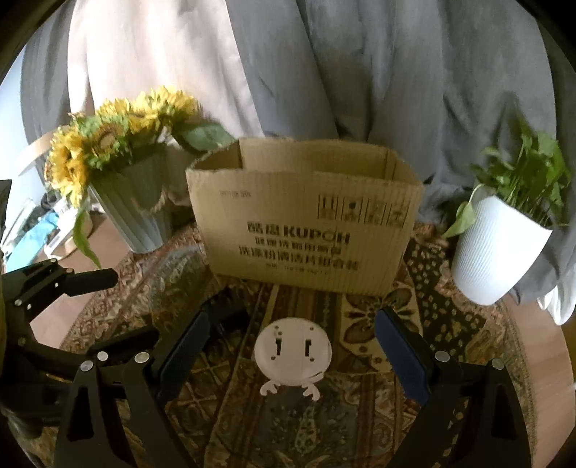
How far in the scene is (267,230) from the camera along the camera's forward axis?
0.728 feet

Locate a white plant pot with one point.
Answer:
[497, 248]

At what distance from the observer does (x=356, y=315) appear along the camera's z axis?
0.23 meters

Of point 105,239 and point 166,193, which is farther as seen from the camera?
point 105,239

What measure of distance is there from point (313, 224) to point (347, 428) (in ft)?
0.63

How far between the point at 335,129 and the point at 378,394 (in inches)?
13.50

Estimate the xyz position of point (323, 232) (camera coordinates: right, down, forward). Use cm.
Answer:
(3.3, -0.1, 20.9)

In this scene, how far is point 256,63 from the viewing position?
27.5cm

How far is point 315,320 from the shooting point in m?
0.23

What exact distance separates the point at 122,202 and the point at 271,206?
23.2 centimetres

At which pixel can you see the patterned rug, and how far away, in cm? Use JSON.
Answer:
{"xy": [450, 324], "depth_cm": 20.5}

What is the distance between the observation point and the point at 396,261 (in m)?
0.21

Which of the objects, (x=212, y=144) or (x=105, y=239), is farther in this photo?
(x=105, y=239)

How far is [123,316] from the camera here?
0.23 meters

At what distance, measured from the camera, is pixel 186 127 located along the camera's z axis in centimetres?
30.2

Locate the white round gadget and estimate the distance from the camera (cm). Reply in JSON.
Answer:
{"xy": [292, 350], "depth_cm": 17.2}

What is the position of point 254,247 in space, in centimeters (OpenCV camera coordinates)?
(-3.6, 1.4, 24.0)

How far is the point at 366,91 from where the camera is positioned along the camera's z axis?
0.26m

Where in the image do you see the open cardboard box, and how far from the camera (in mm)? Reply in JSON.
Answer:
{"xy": [305, 230], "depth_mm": 211}

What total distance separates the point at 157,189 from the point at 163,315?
0.18 m

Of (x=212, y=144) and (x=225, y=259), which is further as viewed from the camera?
(x=212, y=144)
